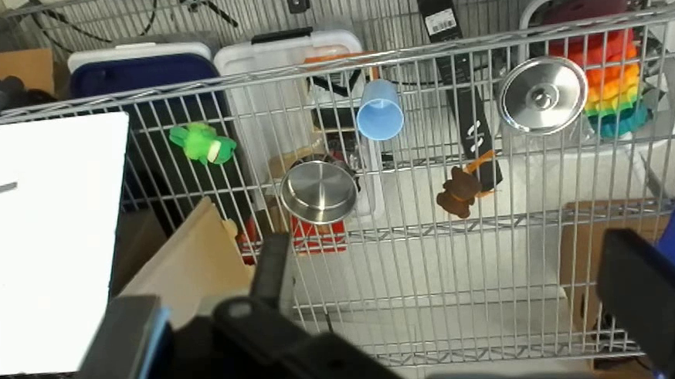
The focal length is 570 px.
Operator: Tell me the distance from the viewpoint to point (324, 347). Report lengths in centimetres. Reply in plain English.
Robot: Close to 9.7 centimeters.
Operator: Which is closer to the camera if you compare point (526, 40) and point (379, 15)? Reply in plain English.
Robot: Going with point (526, 40).
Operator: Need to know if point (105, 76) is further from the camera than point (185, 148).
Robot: yes
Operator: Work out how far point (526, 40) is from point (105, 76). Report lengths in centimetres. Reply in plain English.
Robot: Roughly 85.5 centimeters.
